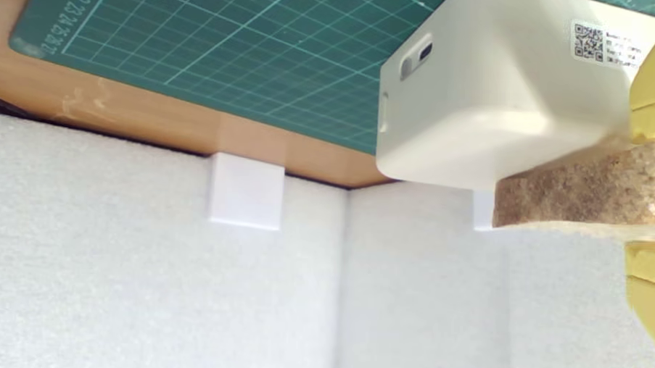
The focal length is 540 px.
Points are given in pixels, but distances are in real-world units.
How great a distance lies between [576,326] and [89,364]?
36.6cm

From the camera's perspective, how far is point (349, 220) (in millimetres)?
600

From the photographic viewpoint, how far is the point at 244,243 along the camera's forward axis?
0.52 metres

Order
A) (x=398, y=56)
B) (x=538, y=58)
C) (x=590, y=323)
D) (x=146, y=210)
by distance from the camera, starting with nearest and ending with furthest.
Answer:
(x=538, y=58) → (x=398, y=56) → (x=590, y=323) → (x=146, y=210)

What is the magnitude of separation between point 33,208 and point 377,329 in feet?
1.06

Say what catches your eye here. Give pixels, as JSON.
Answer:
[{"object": "bread", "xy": [616, 194]}]

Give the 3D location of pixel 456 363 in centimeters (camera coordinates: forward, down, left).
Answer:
(45.7, 15.2, -10.9)

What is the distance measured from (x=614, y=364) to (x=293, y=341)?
0.978ft

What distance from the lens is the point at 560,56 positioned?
210 millimetres

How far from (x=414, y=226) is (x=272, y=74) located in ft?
0.84

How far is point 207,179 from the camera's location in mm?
505

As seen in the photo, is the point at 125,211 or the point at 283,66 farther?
the point at 125,211

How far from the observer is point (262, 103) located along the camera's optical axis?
1.186ft

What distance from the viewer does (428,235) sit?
0.50m

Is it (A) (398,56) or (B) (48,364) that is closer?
(A) (398,56)

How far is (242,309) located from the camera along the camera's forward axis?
516 millimetres

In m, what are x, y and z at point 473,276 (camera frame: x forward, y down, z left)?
(0.454, 0.078, -0.123)

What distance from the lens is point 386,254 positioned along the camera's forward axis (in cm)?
54.4
